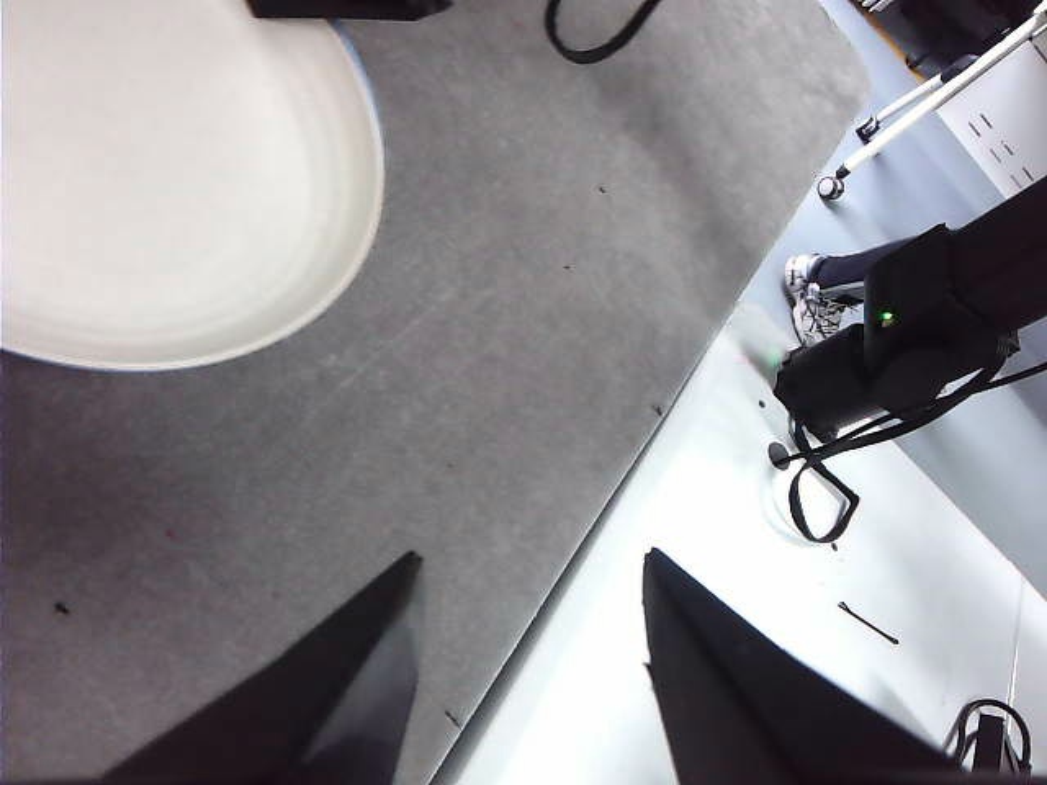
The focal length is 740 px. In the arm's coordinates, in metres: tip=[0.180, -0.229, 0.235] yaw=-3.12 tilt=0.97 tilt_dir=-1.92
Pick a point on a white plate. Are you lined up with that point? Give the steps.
White plate: at (166, 182)
Where the gripper would land, going straight down: (278, 714)
Gap right in the picture ~ -0.086 m
Gap up in the picture ~ 0.183 m
Picture right, in the arm's axes = (cos(yaw), sin(yaw)) = (cos(-3.12), sin(-3.12)) = (-1.000, -0.022)
Picture up, in the arm's axes = (-sin(yaw), cos(yaw)) = (0.022, -1.000)
Move = gap right * picture right + gap up * picture up = -0.086 * (-1.000, -0.022) + 0.183 * (0.022, -1.000) = (0.090, -0.181) m
Target = tip + move = (0.180, -0.229) + (0.090, -0.181) = (0.270, -0.410) m
Length of the move = sqrt(0.090**2 + (-0.181)**2) = 0.202 m
Lined up (within 0.02 m)? 0.202 >= 0.02, so no
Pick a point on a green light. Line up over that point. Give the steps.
Green light: at (887, 319)
Where the gripper would land, going straight down: (278, 714)
Gap right in the picture ~ 0.323 m
Gap up in the picture ~ 0.241 m
Picture right, in the arm's axes = (cos(yaw), sin(yaw)) = (cos(-3.12), sin(-3.12)) = (-1.000, -0.022)
Picture up, in the arm's axes = (-sin(yaw), cos(yaw)) = (0.022, -1.000)
Move = gap right * picture right + gap up * picture up = 0.323 * (-1.000, -0.022) + 0.241 * (0.022, -1.000) = (-0.318, -0.248) m
Target = tip + move = (0.180, -0.229) + (-0.318, -0.248) = (-0.138, -0.477) m
Length of the move = sqrt((-0.318)**2 + (-0.248)**2) = 0.403 m
Lined up already (within 0.02 m)? 0.403 >= 0.02, so no
